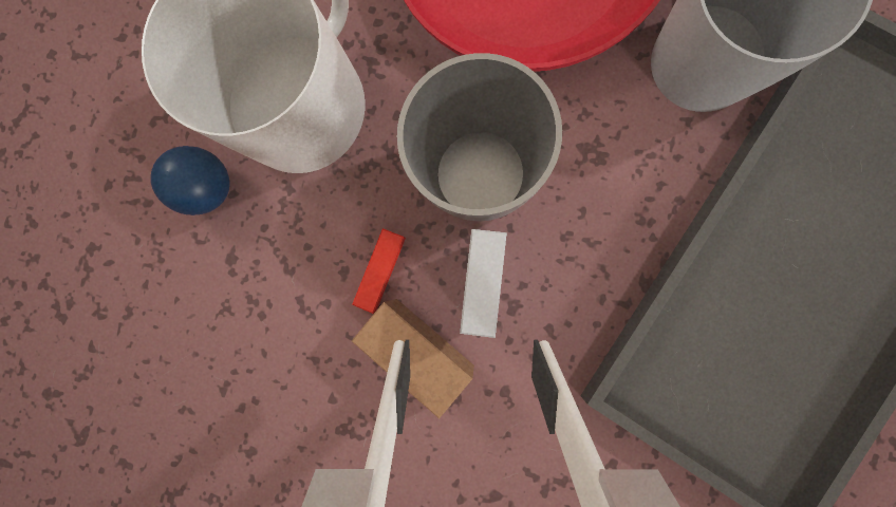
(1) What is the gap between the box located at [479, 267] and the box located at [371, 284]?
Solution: 45 mm
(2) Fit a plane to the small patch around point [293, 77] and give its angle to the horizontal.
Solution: 0°
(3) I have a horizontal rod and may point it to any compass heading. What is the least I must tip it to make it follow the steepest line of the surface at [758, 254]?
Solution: 0°
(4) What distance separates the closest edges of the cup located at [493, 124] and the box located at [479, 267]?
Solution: 6 mm
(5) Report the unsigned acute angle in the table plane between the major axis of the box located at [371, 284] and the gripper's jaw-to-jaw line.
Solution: 68°
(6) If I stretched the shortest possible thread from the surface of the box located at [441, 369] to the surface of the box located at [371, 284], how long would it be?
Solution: 5 mm
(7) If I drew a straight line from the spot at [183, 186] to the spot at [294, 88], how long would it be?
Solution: 93 mm
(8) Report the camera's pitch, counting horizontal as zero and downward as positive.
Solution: 84°
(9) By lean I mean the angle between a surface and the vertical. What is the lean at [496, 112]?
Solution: 7°
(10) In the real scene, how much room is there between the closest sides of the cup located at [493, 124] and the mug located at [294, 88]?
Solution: 46 mm
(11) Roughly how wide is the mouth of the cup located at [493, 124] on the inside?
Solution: 70 mm
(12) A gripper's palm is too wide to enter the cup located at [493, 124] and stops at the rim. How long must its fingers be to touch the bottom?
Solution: 80 mm
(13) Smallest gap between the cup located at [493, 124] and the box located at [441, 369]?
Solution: 61 mm
